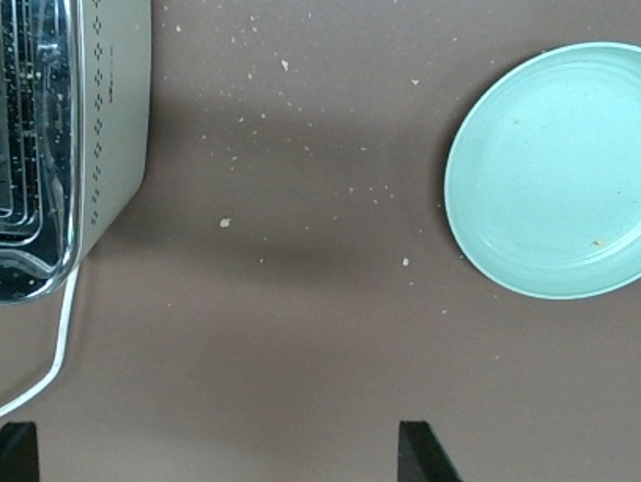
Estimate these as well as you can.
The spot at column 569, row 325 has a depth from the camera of 544 millimetres.
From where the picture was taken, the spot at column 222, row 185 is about 479 millimetres away.
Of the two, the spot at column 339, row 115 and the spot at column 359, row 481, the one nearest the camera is the spot at column 339, row 115.
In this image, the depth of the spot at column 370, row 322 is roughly 533 millimetres.
